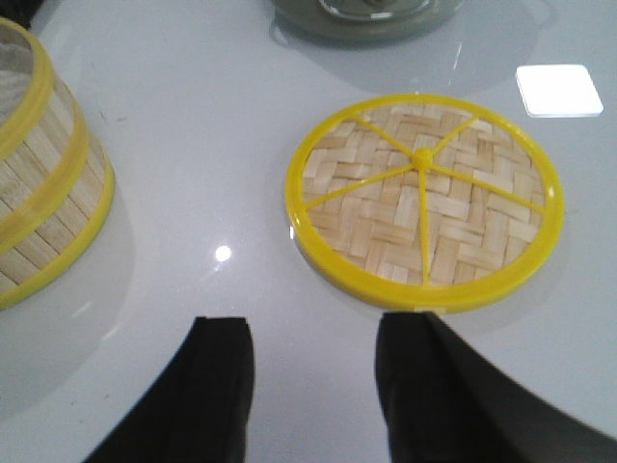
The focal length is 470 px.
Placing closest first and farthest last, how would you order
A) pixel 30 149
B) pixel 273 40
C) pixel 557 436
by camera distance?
pixel 557 436
pixel 30 149
pixel 273 40

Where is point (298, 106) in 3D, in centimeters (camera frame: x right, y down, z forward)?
(-0.7, -11.4, 47.5)

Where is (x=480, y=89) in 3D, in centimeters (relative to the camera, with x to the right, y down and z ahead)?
(17.3, -12.9, 47.1)

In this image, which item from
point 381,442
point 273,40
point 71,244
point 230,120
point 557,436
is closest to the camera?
point 557,436

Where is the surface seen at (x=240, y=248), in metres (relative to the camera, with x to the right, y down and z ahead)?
(-0.053, 0.023, 0.385)

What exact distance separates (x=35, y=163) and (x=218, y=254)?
5.66 inches

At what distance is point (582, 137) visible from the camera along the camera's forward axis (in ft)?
1.401

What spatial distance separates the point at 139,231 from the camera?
402mm

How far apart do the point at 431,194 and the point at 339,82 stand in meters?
0.191

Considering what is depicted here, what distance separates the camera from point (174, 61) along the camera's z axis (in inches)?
20.81

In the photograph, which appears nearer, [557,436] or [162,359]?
[557,436]

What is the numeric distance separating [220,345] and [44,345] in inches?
12.33

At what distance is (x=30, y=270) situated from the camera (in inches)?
14.15

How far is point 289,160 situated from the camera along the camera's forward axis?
436 millimetres

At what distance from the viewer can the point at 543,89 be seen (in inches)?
18.28

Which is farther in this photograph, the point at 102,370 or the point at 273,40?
the point at 273,40

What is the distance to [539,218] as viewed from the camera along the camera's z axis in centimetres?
35.6

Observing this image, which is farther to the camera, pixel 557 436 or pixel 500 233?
pixel 500 233

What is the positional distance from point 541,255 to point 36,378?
1.206 ft

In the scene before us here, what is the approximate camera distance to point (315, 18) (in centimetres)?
49.0

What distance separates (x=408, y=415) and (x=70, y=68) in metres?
0.567

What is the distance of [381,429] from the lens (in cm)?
30.2

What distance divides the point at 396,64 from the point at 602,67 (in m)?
0.201
